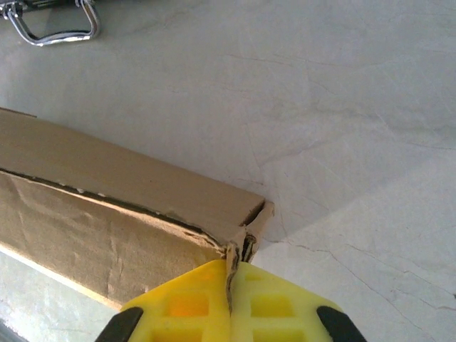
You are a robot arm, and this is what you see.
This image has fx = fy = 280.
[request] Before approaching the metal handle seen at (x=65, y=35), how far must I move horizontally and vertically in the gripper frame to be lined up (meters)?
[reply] 0.178 meters to the left; 0.072 meters up
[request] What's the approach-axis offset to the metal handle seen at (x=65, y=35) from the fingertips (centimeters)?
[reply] Approximately 27.2 centimeters
